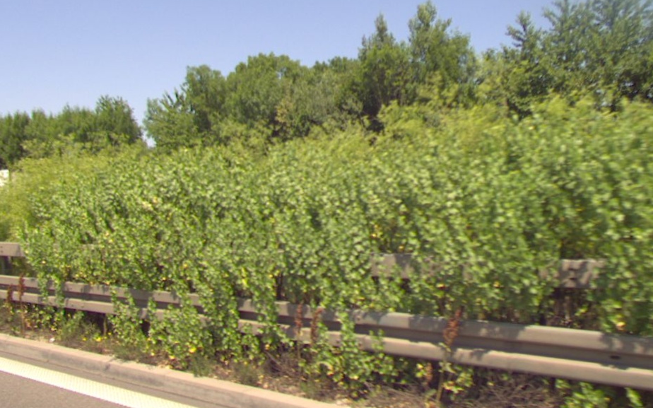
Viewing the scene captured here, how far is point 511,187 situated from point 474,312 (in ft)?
2.81

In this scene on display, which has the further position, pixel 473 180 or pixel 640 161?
pixel 473 180

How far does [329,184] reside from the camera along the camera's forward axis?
20.3 ft

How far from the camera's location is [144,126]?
5436 cm

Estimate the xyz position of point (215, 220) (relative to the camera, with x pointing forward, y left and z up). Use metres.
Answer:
(6.71, 1.06, -0.16)

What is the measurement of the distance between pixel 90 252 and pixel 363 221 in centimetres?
381

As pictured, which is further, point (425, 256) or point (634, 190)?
point (425, 256)

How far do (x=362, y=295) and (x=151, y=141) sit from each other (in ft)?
162

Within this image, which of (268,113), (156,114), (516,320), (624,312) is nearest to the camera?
(624,312)

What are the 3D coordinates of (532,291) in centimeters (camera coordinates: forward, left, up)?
(444, -129, -53)

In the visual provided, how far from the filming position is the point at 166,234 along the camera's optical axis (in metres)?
6.73

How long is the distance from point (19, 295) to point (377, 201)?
16.0 feet

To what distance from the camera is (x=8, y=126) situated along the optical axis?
6868 centimetres

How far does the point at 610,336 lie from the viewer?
4424mm

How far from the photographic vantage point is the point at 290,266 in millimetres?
6126

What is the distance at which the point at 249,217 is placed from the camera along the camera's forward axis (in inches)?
254

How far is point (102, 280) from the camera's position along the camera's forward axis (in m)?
7.60

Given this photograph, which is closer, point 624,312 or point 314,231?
point 624,312

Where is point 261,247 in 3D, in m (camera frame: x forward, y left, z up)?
(6.10, 0.57, -0.37)

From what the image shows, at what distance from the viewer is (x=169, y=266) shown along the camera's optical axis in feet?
23.6

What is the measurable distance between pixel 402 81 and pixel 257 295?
108 feet

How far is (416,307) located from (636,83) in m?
29.8

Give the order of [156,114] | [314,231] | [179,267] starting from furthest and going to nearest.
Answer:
[156,114] → [179,267] → [314,231]
